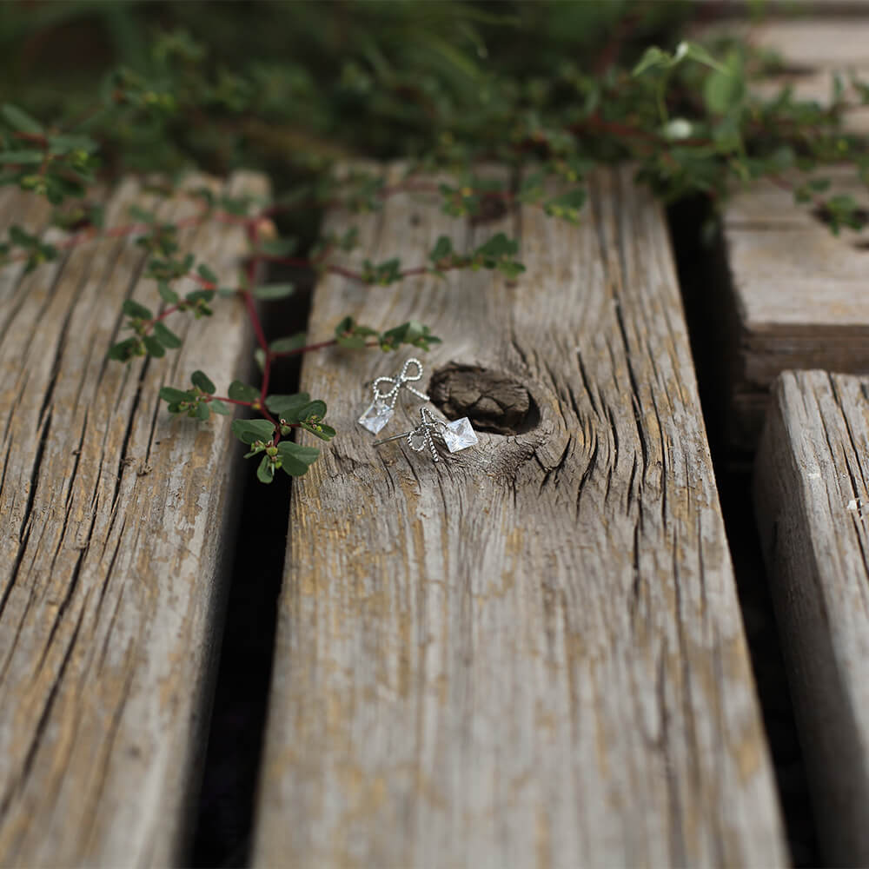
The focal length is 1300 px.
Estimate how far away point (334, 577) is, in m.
0.247
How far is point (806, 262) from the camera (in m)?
0.311
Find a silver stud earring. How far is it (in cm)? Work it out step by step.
Location: (441, 428)
Endpoints: (374, 441), (475, 433)
Size in pixels = √((475 - 374)² + (441 - 433)²) = 101 px
Real size ≈ 2.1 cm
Depth = focal length · real size / size in pixels = 1300 · 2.1 / 101 = 27.0 cm
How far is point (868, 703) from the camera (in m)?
0.230
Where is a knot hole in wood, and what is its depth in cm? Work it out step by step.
Location: (484, 399)
Endpoints: (430, 380), (540, 419)
Size in pixels = √((540 - 430)² + (419 - 380)²) = 117 px
Real size ≈ 2.5 cm
Depth = focal length · real size / size in pixels = 1300 · 2.5 / 117 = 27.8 cm
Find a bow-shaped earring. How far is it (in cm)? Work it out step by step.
Location: (390, 397)
Endpoints: (363, 427), (420, 361)
Size in pixels = √((420 - 363)² + (427 - 361)²) = 87 px
Real size ≈ 1.8 cm
Depth = focal length · real size / size in pixels = 1300 · 1.8 / 87 = 26.9 cm
